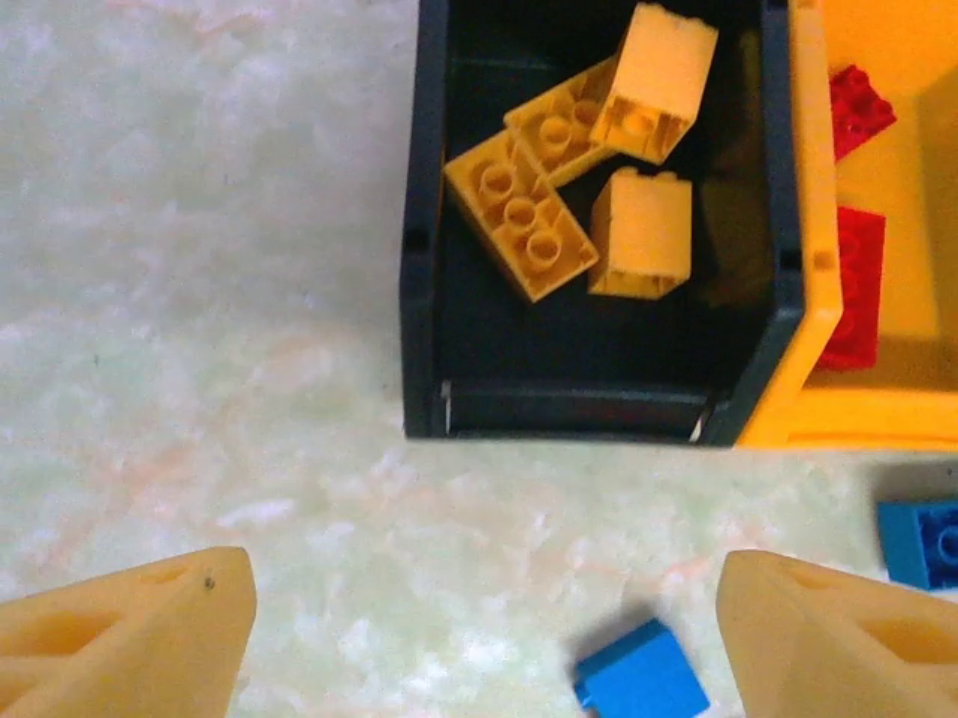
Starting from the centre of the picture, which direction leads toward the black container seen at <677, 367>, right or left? right
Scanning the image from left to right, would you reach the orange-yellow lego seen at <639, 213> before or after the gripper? after
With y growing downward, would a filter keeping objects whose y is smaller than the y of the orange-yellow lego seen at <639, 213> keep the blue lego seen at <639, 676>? no
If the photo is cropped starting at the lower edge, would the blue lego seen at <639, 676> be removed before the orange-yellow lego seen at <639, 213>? yes
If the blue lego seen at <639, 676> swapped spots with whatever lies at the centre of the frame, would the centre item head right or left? right
